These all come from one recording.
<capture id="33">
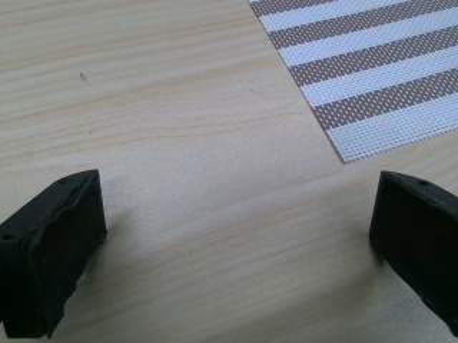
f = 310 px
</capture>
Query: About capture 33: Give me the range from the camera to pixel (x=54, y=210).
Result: Approximately 65 mm
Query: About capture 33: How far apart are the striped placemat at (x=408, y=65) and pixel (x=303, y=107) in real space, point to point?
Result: Approximately 54 mm
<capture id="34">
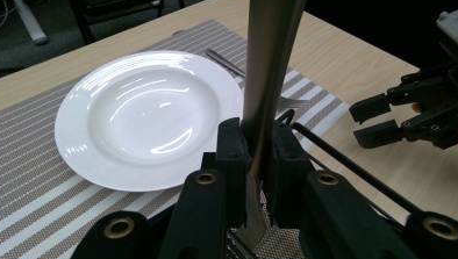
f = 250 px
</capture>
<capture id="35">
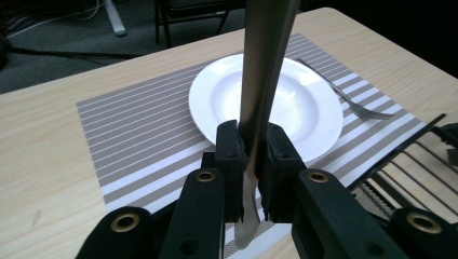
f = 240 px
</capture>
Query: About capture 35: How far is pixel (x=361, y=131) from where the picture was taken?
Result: Approximately 347 mm
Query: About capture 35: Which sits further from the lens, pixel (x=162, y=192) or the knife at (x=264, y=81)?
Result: Pixel (x=162, y=192)
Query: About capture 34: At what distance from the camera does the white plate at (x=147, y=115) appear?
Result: Approximately 319 mm
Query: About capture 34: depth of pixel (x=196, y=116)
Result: Approximately 321 mm
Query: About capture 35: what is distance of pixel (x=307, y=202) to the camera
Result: Approximately 66 mm
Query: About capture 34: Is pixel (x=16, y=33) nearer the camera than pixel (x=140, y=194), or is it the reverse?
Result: Pixel (x=140, y=194)
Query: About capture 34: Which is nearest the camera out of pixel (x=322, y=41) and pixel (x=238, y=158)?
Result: Pixel (x=238, y=158)
